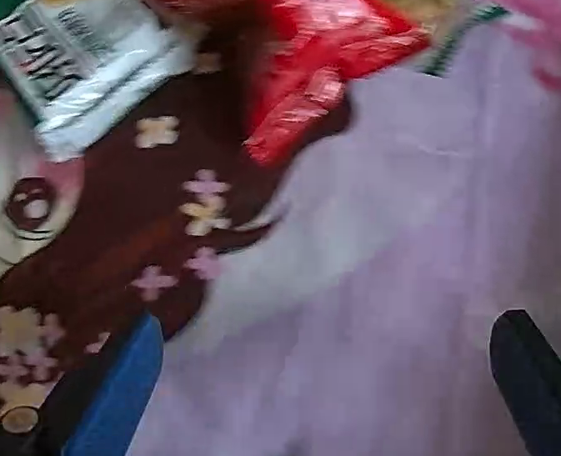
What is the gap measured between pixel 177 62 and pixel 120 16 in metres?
0.02

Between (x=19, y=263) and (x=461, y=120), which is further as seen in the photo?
(x=461, y=120)

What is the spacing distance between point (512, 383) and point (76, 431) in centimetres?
8.2

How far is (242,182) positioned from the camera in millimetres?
158

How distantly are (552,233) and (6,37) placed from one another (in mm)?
194

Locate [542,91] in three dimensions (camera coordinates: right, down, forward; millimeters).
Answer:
(104, -53, 179)

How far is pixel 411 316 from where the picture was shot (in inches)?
5.84

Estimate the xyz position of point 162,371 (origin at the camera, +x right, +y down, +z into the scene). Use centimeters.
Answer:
(-3.4, 4.1, 13.9)

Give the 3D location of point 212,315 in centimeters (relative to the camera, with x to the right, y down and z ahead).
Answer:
(-2.0, 2.5, 14.5)

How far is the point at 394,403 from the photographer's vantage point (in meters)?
0.14

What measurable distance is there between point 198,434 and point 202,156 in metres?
0.08

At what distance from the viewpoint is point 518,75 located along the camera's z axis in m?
0.18

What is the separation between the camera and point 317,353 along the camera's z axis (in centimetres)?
14.4

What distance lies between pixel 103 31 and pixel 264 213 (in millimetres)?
76

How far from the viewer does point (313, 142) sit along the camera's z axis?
0.537 ft

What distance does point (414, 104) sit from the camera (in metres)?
0.17

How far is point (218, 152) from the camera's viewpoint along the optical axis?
161 millimetres

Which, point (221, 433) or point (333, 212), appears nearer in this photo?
point (221, 433)

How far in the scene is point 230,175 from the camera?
159mm

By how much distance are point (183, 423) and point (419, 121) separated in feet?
0.41
